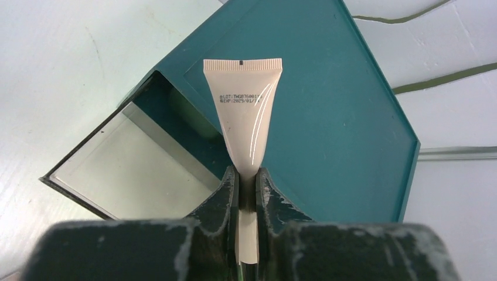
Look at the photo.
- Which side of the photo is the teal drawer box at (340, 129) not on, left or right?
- Left.
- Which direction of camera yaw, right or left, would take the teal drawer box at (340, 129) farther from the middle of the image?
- Left.
